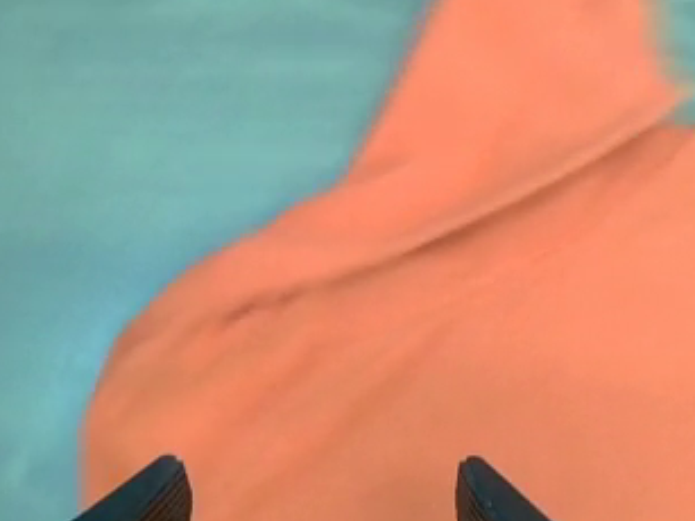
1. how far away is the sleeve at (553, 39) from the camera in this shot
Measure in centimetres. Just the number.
29.6
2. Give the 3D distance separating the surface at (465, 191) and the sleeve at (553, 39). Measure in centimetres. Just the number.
5.7
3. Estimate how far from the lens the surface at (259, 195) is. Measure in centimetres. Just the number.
29.7
